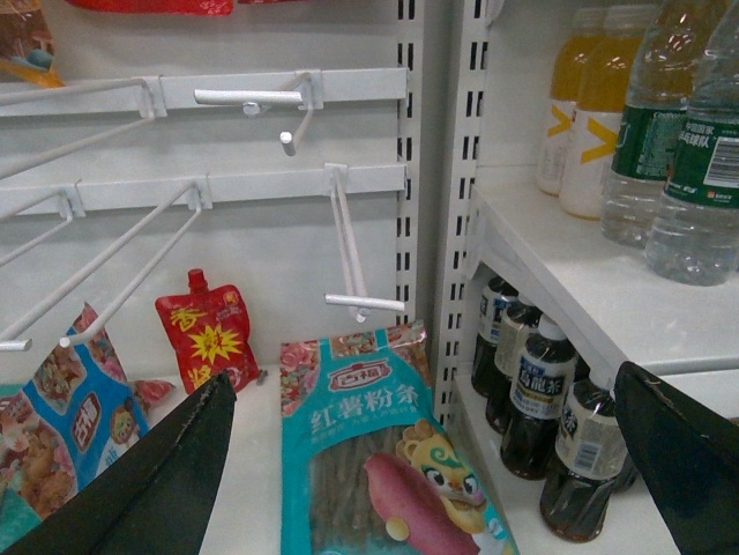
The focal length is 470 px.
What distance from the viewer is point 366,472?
43.6 cm

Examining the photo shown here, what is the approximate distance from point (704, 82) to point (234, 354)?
52.8 centimetres

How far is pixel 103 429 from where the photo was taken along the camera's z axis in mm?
365

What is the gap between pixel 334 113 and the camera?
0.49m

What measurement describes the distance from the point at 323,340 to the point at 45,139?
0.38 m

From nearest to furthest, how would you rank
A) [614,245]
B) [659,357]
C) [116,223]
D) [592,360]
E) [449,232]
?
[659,357], [592,360], [614,245], [116,223], [449,232]

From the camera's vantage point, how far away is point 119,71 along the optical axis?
17.13 inches

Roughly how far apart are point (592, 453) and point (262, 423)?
360 millimetres

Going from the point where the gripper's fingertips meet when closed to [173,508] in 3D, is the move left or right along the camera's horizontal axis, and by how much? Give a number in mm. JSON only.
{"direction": "left", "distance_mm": 42}

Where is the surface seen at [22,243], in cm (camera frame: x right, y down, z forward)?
(-39.4, -5.2, 50.3)

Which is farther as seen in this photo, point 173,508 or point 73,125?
point 73,125

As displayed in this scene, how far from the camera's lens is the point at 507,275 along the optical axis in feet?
1.52

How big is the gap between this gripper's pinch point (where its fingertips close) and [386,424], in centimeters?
39.9

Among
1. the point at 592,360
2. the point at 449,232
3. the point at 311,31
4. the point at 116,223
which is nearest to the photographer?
the point at 592,360

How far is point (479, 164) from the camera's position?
553 mm

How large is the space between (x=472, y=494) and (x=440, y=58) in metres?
0.46

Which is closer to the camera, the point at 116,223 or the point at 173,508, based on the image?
the point at 173,508

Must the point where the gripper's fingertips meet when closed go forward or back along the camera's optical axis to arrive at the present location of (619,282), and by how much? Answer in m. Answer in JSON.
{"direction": "forward", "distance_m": 0.251}

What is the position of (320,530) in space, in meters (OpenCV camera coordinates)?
(-0.053, 0.212, 0.406)

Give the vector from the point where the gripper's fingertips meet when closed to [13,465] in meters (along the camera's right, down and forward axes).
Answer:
(-0.231, 0.083, 0.178)

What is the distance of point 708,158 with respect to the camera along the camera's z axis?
303mm

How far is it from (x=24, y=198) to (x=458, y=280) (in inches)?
19.68

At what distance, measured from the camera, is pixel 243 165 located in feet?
1.65

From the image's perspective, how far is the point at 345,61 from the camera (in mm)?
468

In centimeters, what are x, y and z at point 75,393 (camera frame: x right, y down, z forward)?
(-22.6, 7.7, 34.0)

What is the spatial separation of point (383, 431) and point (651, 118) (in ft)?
1.20

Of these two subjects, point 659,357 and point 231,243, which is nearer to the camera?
point 659,357
